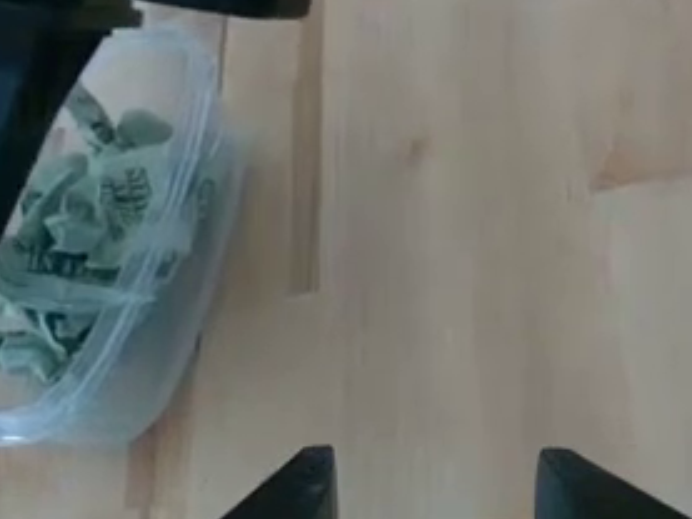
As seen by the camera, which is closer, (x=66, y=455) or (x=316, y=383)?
(x=316, y=383)

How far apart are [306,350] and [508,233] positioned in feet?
0.234

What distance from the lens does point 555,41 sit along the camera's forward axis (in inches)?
10.72

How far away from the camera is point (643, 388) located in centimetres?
20.4

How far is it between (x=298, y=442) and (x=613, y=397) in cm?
9.1

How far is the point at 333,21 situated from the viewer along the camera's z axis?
0.322 metres

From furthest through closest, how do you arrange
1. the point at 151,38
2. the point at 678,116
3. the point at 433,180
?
the point at 151,38 → the point at 433,180 → the point at 678,116

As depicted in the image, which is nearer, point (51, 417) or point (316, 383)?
point (51, 417)

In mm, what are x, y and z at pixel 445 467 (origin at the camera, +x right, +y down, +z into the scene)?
(27, 57, 214)

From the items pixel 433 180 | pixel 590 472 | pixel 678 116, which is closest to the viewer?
pixel 590 472

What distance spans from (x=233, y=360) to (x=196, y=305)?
0.023m

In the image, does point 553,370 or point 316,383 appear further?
point 316,383

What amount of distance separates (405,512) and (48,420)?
0.101 metres

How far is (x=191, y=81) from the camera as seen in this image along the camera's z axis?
271 mm

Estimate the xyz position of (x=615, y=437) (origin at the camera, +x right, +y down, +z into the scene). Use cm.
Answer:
(6.8, 4.5, 20.0)

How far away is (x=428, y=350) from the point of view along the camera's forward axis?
0.234 metres

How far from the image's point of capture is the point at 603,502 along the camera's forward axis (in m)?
0.084

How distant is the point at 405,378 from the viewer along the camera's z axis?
0.232 metres

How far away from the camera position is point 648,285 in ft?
0.712

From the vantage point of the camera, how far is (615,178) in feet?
0.779

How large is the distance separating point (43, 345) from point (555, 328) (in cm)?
15.6

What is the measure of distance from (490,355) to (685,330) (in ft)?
0.170

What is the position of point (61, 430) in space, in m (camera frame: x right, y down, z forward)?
(-0.079, 0.048, 0.222)
